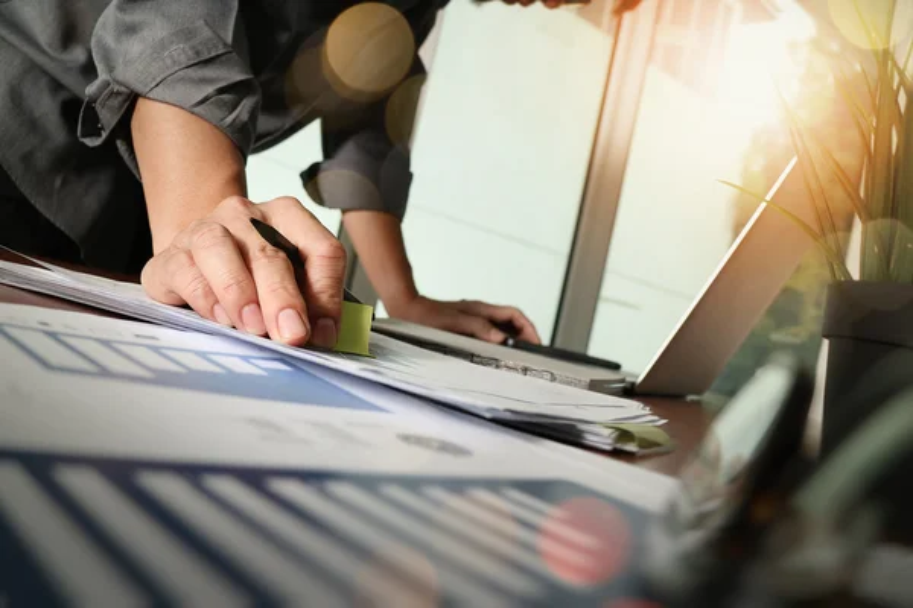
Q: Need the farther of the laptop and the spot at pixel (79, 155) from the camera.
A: My answer is the spot at pixel (79, 155).
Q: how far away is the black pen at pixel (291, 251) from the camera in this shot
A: Looks like 49.4 centimetres.
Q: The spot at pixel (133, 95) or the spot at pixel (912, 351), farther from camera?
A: The spot at pixel (133, 95) is the farther one.
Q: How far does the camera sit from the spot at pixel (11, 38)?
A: Approximately 74.5 centimetres.
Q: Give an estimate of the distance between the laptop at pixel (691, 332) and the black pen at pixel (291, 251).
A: It's about 31.0 centimetres.
